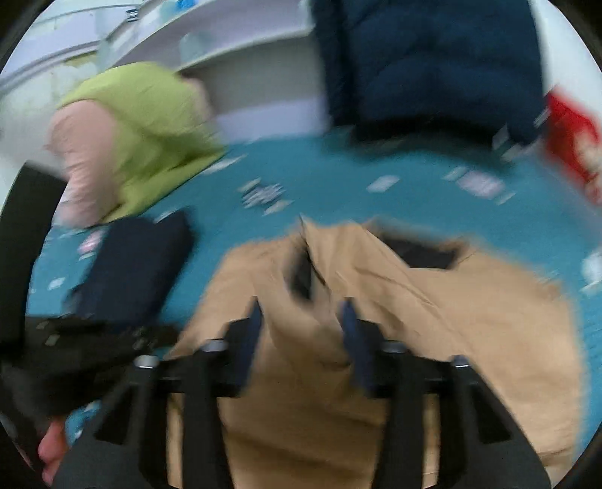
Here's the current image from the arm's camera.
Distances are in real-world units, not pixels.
The straight-line distance between the point at (181, 199) and the point at (145, 167) is 155 mm.
From the viewpoint of this photo, the point at (137, 77) is 474 mm away.
The point at (181, 199) has a depth from the camera of 599 mm.
The point at (186, 199) and the point at (300, 217) differ in depth, and the closer of them is the point at (300, 217).
The distance from the camera to the point at (326, 52) is 374 mm.
The point at (183, 135) lies at roughly 584 mm from the camera.
The point at (145, 167) is at a depth of 536 mm.
